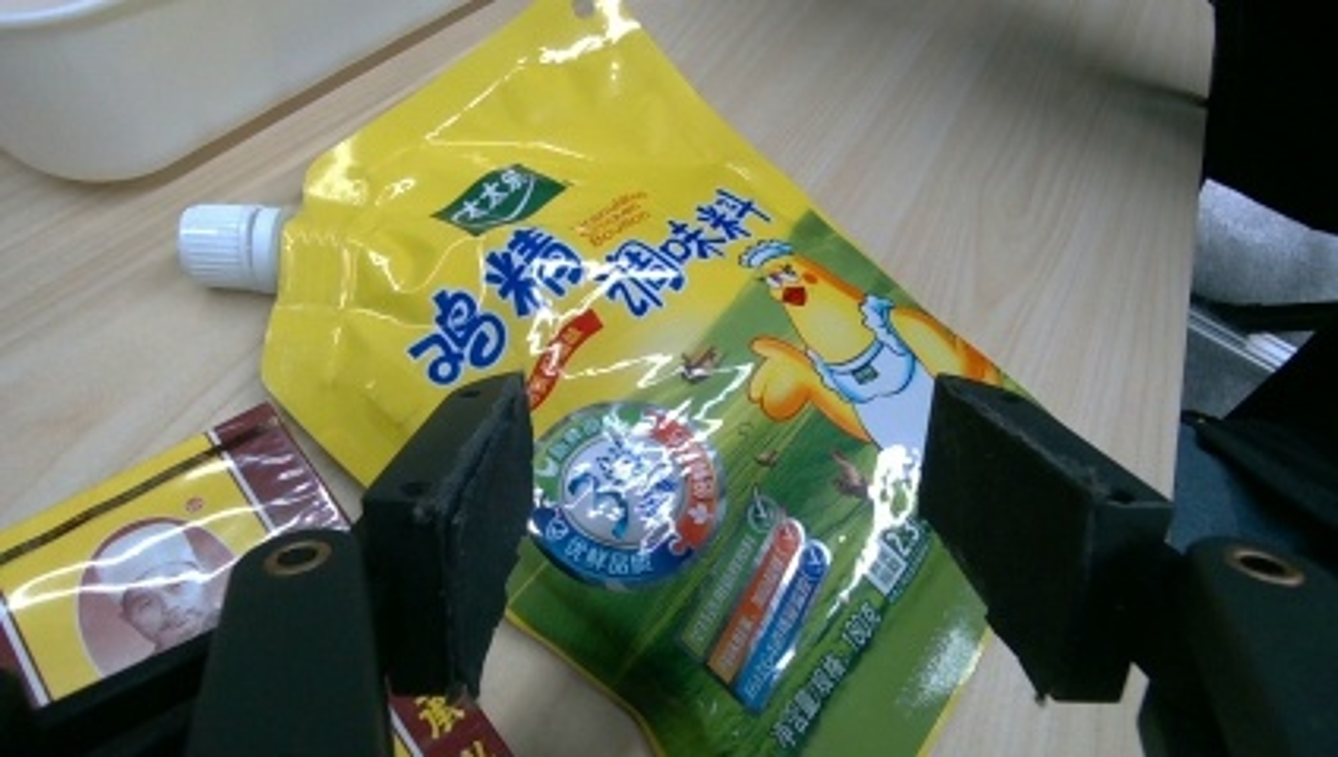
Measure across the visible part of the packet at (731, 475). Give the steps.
Actual size ~ 20.2 cm
Opposite edges: (367, 125), (953, 690)
Apparent size = sqrt((953 - 367)**2 + (690 - 125)**2) = 814 px
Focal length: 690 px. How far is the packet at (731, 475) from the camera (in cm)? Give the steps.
Distance from the camera = focal length * actual size / apparent size = 690 * 20.2 / 814 = 17.1 cm
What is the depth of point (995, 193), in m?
0.260
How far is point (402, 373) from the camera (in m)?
0.155
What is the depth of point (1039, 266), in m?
0.242
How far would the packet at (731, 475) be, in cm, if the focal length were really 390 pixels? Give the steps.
Distance from the camera = focal length * actual size / apparent size = 390 * 20.2 / 814 = 9.7 cm
